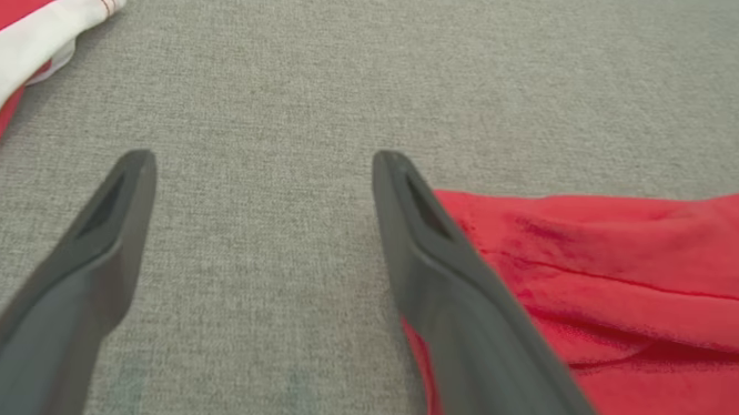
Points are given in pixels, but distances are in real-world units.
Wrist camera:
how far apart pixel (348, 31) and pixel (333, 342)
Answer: Approximately 15.9 cm.
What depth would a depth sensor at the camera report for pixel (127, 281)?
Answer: Approximately 8.2 cm.
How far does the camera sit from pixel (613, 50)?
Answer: Approximately 32.0 cm.
